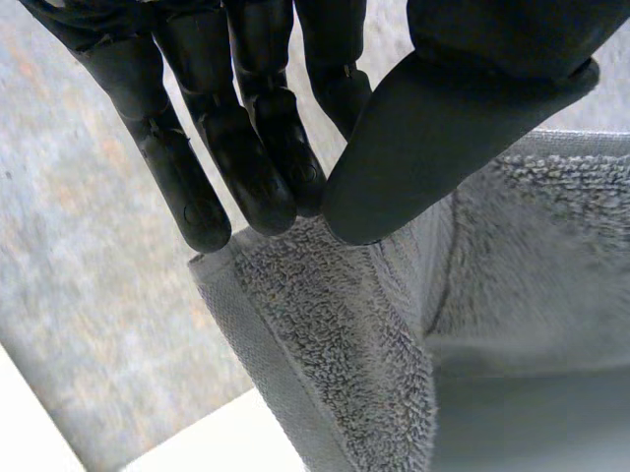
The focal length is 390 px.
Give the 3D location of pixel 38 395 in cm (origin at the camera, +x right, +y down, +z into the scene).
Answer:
(-41.2, 23.4, 57.0)

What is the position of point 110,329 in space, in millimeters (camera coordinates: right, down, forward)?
(-316, 140, 590)

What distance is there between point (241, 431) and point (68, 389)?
28.1 centimetres

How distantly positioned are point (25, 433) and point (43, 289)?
0.637 ft

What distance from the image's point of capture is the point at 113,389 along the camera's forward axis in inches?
23.41

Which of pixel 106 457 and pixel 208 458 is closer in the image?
pixel 208 458

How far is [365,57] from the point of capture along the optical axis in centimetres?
66.2

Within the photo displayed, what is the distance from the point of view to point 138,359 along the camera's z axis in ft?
1.97

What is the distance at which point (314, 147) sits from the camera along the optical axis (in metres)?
0.65

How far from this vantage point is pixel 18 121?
1.803ft

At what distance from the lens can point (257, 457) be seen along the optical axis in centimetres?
45.3

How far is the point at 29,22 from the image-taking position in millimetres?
545

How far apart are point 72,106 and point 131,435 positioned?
51.1 centimetres

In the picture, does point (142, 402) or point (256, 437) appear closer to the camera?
point (256, 437)

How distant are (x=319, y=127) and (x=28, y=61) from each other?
0.43 meters

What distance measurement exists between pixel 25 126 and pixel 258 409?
53.2 centimetres

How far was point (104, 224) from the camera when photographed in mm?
582

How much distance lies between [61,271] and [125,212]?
0.13 m

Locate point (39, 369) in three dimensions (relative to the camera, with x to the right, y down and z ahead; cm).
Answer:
(-41.1, 19.4, 57.0)

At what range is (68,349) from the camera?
0.58m
